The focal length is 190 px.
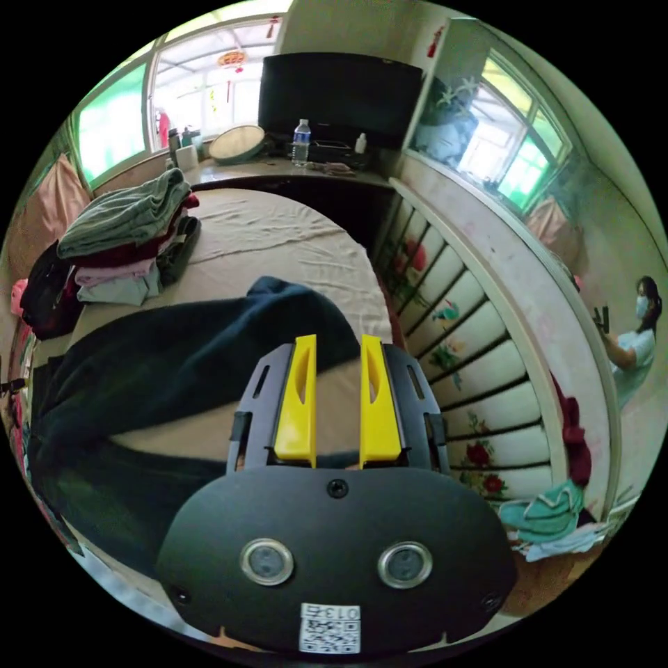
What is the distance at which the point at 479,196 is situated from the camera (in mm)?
464

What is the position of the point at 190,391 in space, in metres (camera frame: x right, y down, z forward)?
(-0.231, 0.082, 0.252)

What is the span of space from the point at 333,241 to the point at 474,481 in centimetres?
97.8

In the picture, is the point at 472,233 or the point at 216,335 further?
the point at 472,233

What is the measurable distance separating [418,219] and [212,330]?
0.891 metres

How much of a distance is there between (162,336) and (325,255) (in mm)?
409

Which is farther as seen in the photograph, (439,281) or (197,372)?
(439,281)

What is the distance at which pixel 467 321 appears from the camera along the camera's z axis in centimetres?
58.8

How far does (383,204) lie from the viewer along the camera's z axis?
900mm

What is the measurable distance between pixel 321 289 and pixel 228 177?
788 mm

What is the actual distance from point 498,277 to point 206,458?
853 mm

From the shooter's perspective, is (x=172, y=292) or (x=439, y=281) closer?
(x=172, y=292)

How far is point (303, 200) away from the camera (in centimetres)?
79.9

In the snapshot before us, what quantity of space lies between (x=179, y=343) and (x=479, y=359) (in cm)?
80.8

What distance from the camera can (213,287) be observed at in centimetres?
36.4

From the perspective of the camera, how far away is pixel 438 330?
0.736 metres

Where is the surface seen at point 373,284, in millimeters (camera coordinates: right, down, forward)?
(88, -128, 442)

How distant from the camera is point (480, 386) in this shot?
0.545 metres

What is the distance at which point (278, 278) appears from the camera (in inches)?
15.91

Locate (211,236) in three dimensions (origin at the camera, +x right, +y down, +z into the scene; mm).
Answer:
(-351, -291, 441)

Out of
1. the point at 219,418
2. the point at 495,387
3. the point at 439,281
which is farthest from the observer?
the point at 439,281

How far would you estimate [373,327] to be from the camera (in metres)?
0.382

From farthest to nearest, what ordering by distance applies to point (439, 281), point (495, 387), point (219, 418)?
1. point (439, 281)
2. point (495, 387)
3. point (219, 418)
